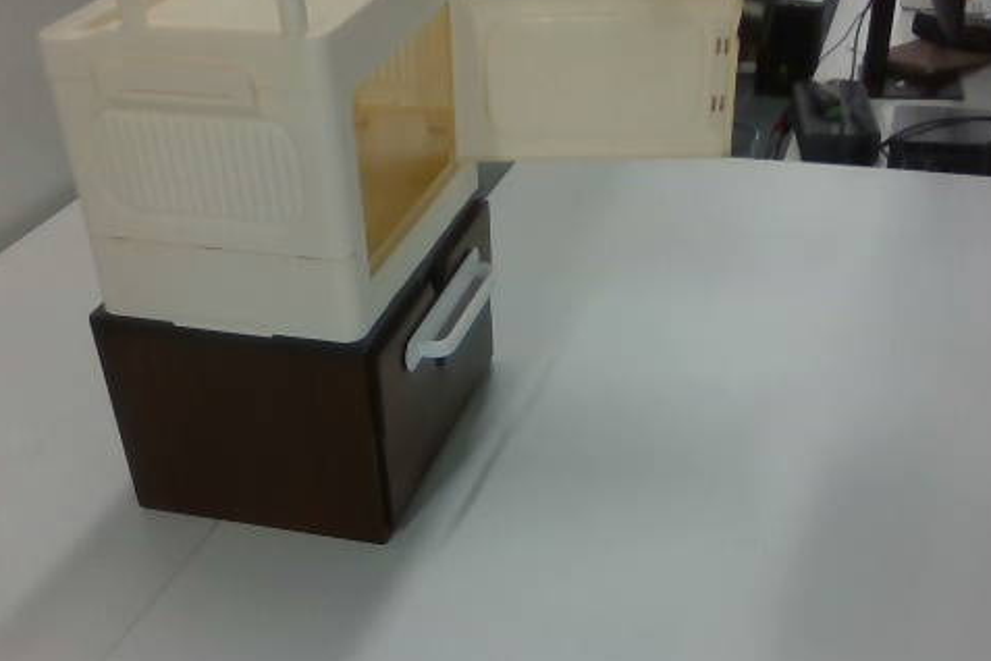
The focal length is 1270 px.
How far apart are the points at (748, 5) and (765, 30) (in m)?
0.03
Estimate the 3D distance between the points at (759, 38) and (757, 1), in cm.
3.5
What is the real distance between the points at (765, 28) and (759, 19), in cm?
1.4
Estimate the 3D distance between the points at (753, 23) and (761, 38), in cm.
1.6
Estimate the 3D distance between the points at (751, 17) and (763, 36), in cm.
2.2
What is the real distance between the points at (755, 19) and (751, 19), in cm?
0.4
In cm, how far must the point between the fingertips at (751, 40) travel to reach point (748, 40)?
0.7
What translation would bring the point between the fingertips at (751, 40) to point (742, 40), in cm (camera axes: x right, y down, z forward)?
-0.8, 0.1, -0.4
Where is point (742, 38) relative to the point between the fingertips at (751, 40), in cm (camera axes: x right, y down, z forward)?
-0.8, 0.0, -0.5
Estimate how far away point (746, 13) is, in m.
1.04
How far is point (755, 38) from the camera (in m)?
1.05
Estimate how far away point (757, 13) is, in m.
1.04
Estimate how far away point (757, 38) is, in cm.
105.8
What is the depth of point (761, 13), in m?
1.04
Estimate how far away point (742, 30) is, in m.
1.05
